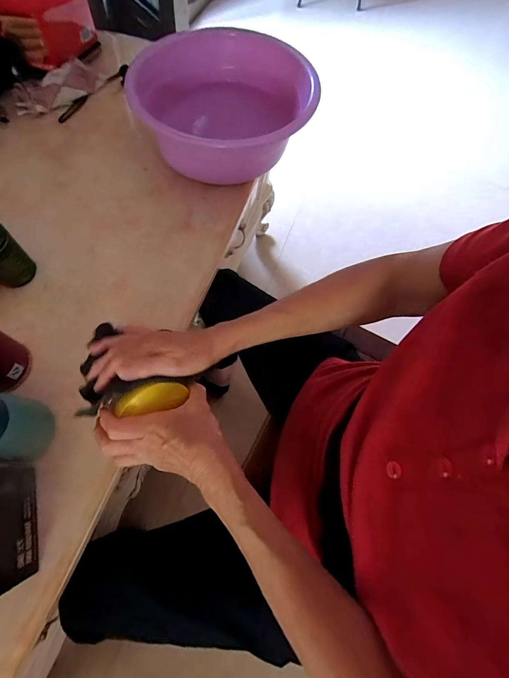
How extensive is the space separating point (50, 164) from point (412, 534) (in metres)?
0.80

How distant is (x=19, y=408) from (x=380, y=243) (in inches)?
56.10

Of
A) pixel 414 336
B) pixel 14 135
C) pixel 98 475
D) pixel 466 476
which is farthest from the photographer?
pixel 14 135

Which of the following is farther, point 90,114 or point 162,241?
point 90,114

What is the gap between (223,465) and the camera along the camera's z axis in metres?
0.31

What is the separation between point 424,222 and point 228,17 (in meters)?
1.90

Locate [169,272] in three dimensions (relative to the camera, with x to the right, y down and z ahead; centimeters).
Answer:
(-15.4, -12.1, 54.4)

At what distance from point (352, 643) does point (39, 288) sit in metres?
0.59

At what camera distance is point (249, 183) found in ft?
2.02

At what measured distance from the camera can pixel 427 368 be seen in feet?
0.92

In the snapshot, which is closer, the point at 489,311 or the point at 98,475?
the point at 489,311

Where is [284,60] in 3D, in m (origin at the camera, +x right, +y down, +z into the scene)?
(0.058, -0.590, 0.642)

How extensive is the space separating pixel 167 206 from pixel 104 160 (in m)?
0.19

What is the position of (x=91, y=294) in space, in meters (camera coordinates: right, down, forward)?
(-0.282, -0.080, 0.518)

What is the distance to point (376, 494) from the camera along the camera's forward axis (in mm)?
296

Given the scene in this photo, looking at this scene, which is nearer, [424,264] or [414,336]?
[414,336]

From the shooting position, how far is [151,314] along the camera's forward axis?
20.11 inches

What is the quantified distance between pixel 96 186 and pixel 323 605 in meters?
0.69

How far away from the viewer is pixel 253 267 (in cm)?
121.2

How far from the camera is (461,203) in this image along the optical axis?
149.7 centimetres

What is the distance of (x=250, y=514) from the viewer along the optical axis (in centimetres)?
29.6

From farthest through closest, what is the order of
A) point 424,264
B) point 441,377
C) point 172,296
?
1. point 172,296
2. point 424,264
3. point 441,377

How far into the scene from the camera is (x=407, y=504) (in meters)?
0.27
